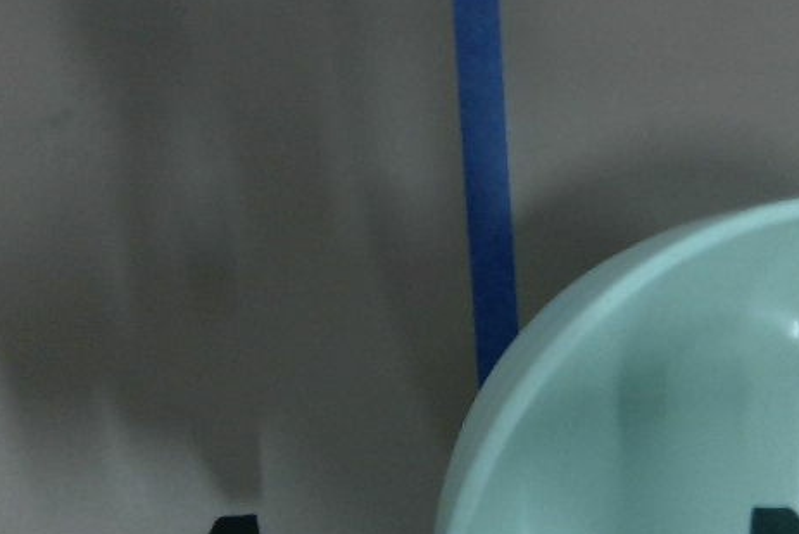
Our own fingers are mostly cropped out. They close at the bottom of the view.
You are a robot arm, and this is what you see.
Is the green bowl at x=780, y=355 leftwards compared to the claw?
Nope
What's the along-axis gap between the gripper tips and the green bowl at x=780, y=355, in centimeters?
1.9 cm
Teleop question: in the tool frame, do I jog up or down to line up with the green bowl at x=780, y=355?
Up
